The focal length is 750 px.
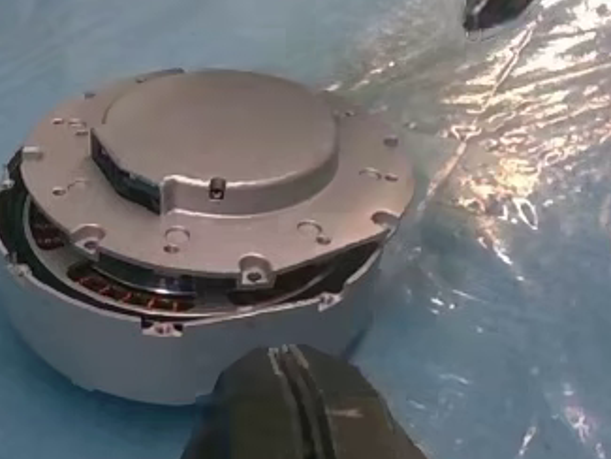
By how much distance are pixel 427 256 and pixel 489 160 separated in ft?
0.208

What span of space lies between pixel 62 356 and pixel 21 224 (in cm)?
3.2

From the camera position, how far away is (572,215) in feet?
0.799

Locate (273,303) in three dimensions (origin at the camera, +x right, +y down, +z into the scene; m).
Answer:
(-0.007, 0.015, 0.149)

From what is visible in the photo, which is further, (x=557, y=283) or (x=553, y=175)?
(x=553, y=175)

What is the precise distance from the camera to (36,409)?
0.512 ft

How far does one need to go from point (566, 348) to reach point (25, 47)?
0.242m

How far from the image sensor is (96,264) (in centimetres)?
14.7

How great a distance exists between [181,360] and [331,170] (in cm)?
5.6

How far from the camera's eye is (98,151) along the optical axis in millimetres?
165

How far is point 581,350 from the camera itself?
0.632 feet

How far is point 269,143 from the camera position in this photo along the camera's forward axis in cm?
17.0

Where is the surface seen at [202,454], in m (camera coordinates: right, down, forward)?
(-0.010, 0.022, 0.071)

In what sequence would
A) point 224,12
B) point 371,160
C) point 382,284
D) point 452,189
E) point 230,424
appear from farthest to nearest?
point 224,12, point 452,189, point 382,284, point 371,160, point 230,424

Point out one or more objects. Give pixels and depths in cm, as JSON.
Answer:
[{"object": "pale grey motor housing", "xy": [158, 341], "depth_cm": 14.1}]

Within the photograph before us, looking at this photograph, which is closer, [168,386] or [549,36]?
[168,386]

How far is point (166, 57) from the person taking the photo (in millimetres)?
311

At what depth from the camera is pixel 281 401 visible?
7.8 centimetres
